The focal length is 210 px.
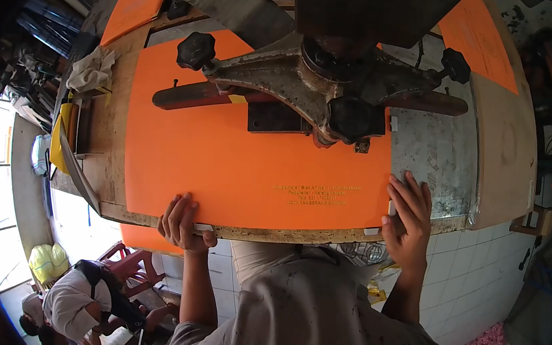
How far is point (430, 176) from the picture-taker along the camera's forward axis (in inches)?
11.76

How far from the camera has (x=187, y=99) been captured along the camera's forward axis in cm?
24.8

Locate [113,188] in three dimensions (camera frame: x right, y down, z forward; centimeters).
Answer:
(-36.8, 3.8, 35.5)

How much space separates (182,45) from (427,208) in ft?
1.336

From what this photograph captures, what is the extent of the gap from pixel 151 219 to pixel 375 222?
0.416 m

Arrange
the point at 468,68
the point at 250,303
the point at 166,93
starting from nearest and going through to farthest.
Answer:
the point at 468,68, the point at 166,93, the point at 250,303

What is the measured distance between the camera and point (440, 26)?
0.268 metres

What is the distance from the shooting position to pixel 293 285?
357mm

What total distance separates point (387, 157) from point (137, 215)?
1.602 feet

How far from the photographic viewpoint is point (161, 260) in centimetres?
130.9

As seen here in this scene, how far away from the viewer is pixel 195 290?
0.369 metres

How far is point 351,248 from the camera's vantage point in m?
0.539

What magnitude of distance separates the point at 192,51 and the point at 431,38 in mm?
476

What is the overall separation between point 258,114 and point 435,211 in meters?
0.365

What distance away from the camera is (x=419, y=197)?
0.925 ft

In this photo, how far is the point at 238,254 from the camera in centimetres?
57.7

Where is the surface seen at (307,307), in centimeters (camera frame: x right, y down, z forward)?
(4.4, 20.5, 26.2)

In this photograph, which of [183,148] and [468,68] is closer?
[468,68]

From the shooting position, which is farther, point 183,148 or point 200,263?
point 200,263

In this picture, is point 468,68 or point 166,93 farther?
point 166,93

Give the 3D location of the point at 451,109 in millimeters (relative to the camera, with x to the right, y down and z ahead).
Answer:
(271, -97, 221)

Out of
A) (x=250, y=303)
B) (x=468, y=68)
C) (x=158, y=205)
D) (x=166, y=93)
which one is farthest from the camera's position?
(x=158, y=205)

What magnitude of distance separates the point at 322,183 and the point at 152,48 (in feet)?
1.502
